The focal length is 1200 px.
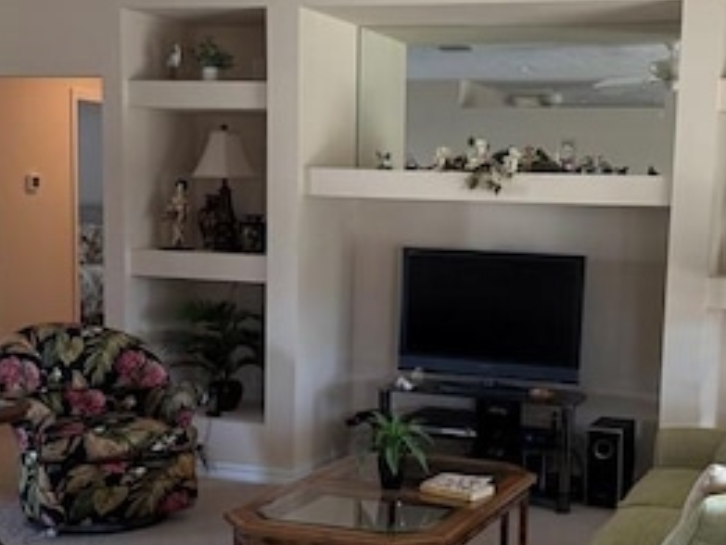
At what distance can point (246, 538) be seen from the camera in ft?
12.2

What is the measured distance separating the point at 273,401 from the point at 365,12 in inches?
80.6

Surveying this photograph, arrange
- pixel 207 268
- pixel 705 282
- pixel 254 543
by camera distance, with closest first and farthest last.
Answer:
pixel 254 543 < pixel 705 282 < pixel 207 268

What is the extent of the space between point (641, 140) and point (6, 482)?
367 cm

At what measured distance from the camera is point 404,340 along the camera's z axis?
6.49m

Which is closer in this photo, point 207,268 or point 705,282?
point 705,282

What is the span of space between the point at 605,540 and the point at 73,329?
299cm

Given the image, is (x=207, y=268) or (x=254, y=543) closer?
(x=254, y=543)

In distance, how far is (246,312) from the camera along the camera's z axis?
685cm

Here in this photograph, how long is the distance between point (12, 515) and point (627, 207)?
331 cm

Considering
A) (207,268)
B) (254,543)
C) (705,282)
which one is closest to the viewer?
(254,543)

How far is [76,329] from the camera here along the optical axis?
18.9ft

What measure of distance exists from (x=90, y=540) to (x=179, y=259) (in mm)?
1777

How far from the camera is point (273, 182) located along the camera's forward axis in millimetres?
6224

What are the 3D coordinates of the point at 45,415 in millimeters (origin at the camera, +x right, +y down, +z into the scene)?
(-1343, 617, 5242)

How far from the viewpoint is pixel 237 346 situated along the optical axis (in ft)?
22.2

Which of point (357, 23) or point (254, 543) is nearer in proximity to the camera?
point (254, 543)

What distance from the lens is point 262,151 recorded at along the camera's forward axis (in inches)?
273

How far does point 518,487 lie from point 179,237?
3088 millimetres

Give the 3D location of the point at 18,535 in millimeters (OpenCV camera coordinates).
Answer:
(-1501, 1156, 5356)

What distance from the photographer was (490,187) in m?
5.86

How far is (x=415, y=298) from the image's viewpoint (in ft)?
21.2

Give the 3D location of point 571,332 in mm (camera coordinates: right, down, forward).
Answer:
(1066, 306, 6065)
